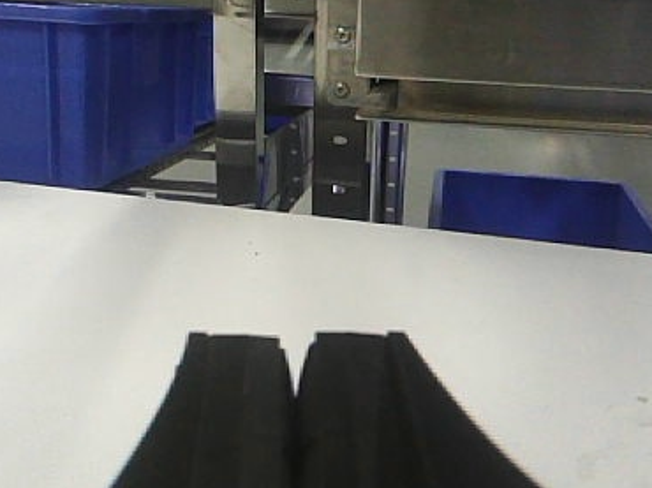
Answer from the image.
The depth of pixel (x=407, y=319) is 53.9 centimeters.
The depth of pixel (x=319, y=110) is 77.6 centimeters.
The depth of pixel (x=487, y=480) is 8.4 centimeters.
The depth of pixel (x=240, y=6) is 71.9 centimeters.
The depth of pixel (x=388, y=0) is 59.9 centimeters.
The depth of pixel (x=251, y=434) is 9.1 centimeters.
